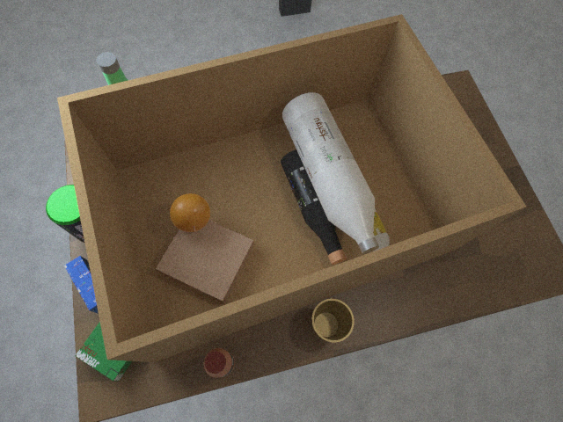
- What's the range from the camera to the spot at column 179, row 23?
- 208.6 cm
- What's the range from the camera to the cup at pixel column 332, row 320?
- 69.4 cm
- What's the range from the camera to the spot at column 230, row 262?
- 69.2 cm
- What's the range from the camera to the spot at column 237, row 249?
- 70.2 cm
- What's the range from the camera to the spot at column 76, row 211?
- 63.7 cm
